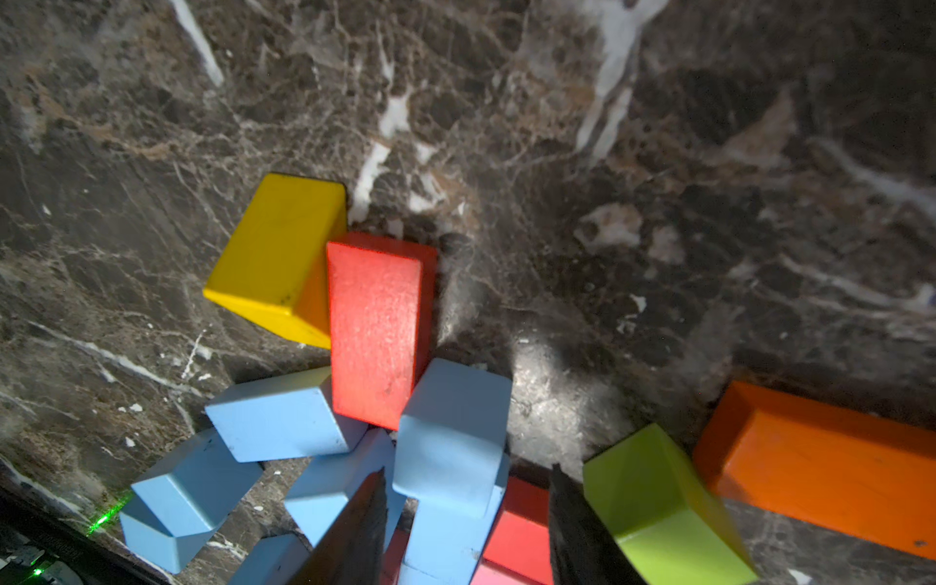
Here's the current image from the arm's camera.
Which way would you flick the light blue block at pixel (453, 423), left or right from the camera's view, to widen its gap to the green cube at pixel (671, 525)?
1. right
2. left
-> 2
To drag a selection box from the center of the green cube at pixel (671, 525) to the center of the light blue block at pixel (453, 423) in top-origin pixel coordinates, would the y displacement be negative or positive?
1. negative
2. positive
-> 1
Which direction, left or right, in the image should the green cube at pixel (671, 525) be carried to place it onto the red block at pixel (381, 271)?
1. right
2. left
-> 2
